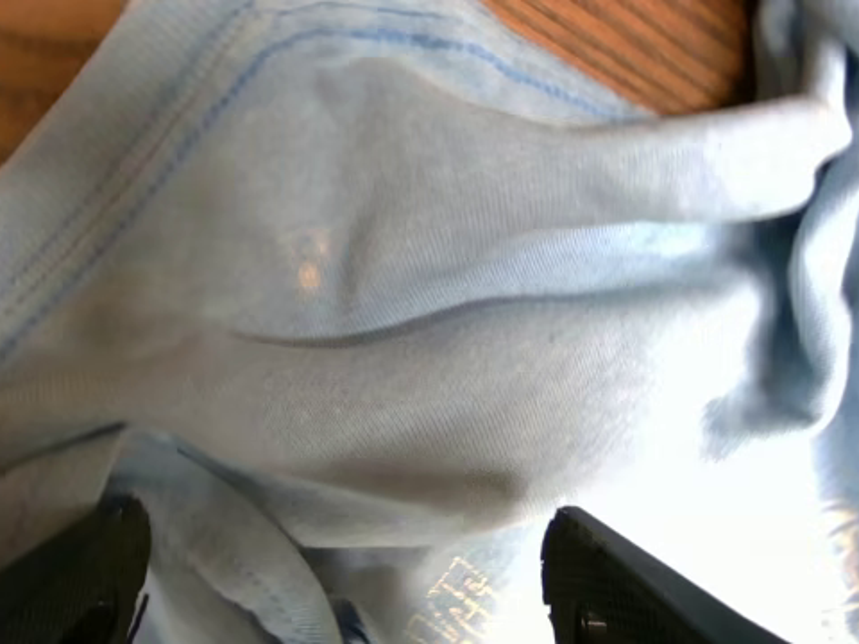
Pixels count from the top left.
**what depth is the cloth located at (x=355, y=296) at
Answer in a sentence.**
By my estimate, the cloth located at (x=355, y=296) is 109 millimeters from the camera.

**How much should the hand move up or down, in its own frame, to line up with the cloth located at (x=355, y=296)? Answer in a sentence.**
On the wrist cam picture, the cloth located at (x=355, y=296) is away from where the fingers aim, vertically, by 29 millimeters up.

